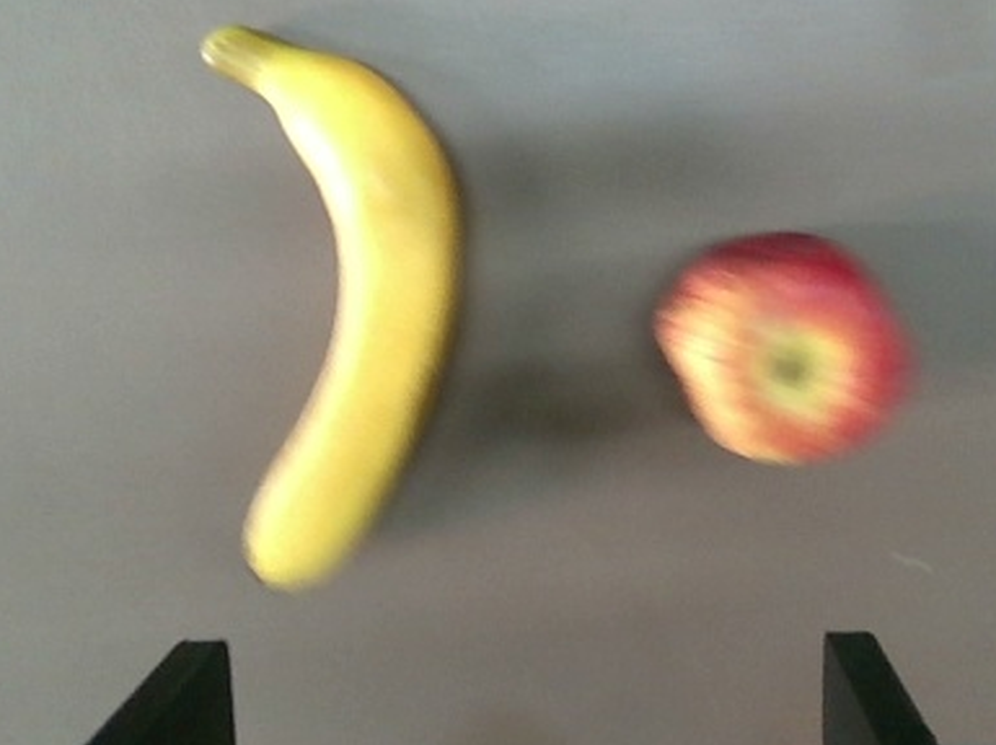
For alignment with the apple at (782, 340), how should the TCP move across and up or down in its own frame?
Move 6.4 centimeters to the right and 3.4 centimeters up.
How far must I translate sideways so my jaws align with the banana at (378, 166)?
Should be 5.9 centimeters to the left.
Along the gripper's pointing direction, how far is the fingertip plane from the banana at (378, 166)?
15.9 centimeters forward.
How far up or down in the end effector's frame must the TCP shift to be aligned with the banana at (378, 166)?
The gripper should go 8.4 centimeters up.
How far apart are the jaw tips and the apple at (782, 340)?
approx 14.9 centimeters
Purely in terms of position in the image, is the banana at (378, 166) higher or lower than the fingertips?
In the image, the banana at (378, 166) appears higher than the fingertips.
